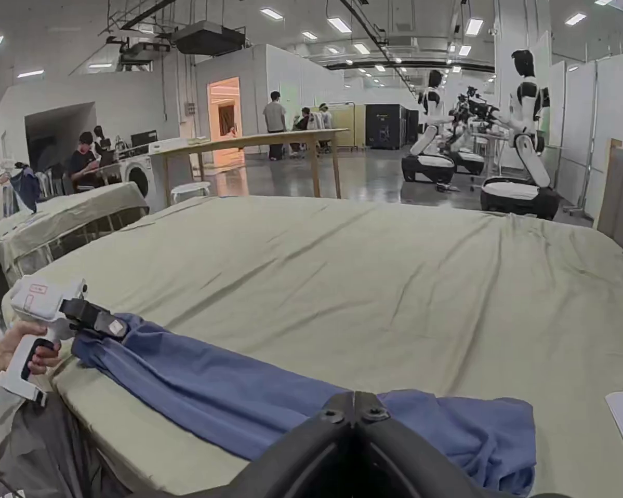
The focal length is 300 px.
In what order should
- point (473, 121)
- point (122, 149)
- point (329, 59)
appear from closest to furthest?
point (122, 149) < point (473, 121) < point (329, 59)

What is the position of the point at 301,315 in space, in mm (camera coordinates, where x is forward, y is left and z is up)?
(503, 19, -115)

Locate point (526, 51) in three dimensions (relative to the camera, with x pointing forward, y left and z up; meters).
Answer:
(1.648, -1.696, 1.727)

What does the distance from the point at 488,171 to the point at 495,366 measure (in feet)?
15.928

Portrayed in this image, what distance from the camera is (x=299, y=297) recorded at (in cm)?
55.5

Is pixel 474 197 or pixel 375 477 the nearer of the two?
pixel 375 477

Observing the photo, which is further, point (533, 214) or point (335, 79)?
point (335, 79)

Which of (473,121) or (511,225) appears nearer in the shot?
(511,225)

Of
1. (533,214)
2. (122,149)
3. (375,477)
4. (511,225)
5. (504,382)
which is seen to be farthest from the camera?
(122,149)

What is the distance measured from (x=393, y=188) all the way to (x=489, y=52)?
6.435 metres

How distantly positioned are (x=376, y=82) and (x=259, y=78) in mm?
3173

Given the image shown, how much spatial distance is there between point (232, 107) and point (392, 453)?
8401 millimetres

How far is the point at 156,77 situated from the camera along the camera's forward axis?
6602 millimetres

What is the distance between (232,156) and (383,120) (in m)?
4.140

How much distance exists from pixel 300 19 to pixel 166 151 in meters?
7.087

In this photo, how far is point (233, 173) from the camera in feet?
20.108

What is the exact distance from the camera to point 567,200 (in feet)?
8.750

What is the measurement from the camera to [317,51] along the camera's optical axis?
7331mm

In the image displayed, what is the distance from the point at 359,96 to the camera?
7.529 meters

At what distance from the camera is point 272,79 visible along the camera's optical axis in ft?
21.779

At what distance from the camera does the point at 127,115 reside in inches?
242.87

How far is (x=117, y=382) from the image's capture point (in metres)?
0.364

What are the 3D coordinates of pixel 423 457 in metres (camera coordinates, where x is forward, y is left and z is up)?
(0.066, -0.030, -0.060)
